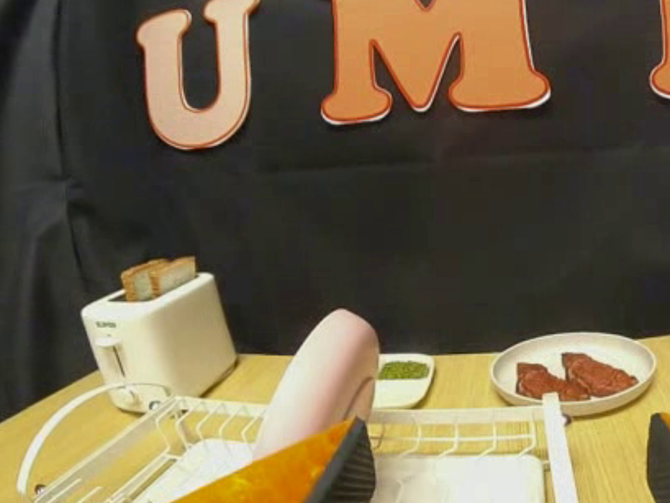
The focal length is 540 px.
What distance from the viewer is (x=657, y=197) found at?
2.083ft

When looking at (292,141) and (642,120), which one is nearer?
(642,120)

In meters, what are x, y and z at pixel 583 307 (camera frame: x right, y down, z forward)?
(0.351, 0.098, 0.708)

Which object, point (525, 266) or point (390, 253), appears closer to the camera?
point (525, 266)

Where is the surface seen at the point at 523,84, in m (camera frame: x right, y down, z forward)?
(0.248, -0.263, 0.667)

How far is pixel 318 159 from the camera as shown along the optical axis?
0.811m

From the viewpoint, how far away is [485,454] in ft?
1.467

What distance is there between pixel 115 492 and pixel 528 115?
72.1 centimetres

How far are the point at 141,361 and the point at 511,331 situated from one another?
517 mm

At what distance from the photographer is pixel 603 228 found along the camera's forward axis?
67.4 cm

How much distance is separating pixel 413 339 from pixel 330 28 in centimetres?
56.2

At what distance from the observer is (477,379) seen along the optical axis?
0.649 meters

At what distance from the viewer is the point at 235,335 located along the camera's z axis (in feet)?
3.136

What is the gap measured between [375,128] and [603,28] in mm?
368

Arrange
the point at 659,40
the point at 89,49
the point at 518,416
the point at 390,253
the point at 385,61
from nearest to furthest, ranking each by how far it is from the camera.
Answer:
the point at 518,416, the point at 659,40, the point at 385,61, the point at 390,253, the point at 89,49

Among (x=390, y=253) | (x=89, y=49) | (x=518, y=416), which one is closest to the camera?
(x=518, y=416)

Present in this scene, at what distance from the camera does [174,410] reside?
0.512 m

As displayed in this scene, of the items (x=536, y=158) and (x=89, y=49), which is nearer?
(x=536, y=158)

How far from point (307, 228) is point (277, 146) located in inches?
6.05

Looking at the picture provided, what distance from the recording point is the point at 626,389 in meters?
0.499

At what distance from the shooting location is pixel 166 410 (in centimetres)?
49.7

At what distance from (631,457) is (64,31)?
4.241ft

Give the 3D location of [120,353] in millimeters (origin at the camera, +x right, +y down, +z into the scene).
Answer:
(-261, 137, 593)
